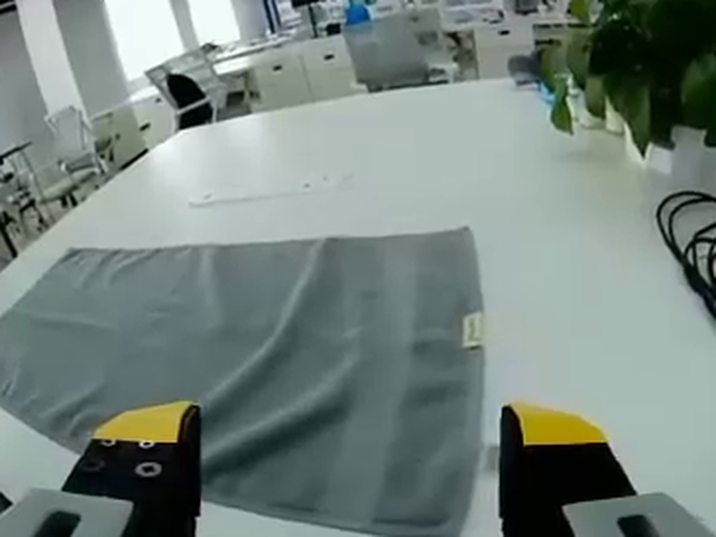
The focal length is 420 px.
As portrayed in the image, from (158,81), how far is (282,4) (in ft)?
14.49

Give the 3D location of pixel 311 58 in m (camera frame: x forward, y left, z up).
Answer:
(2.637, 0.318, 1.474)

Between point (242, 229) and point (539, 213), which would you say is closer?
point (539, 213)

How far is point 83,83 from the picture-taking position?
3382 millimetres

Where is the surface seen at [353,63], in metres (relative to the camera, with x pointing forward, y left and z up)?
(2.288, 0.021, 1.230)

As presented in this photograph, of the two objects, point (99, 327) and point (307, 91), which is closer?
point (99, 327)

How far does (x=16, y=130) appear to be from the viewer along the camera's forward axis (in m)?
3.34

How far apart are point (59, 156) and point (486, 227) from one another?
367.3 centimetres

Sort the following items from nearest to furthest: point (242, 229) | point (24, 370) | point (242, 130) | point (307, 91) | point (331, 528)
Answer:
point (331, 528), point (24, 370), point (242, 229), point (242, 130), point (307, 91)

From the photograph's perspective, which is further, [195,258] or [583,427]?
[195,258]

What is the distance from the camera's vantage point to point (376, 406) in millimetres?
307

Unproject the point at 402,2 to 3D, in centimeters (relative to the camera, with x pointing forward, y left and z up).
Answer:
(294.7, -39.7, 220.5)

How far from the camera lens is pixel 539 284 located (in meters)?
0.38

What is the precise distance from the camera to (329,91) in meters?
2.68

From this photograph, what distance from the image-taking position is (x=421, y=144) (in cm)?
71.3

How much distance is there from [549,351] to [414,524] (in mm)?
174

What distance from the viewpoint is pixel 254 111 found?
9.631ft

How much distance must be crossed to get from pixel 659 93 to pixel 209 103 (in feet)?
9.08

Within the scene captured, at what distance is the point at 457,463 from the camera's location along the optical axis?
0.837 ft

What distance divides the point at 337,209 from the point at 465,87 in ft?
2.13

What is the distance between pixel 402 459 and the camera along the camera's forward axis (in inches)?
10.52

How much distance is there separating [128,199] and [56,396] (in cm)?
58.7

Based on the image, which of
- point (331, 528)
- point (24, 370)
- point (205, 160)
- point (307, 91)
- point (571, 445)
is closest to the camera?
point (571, 445)
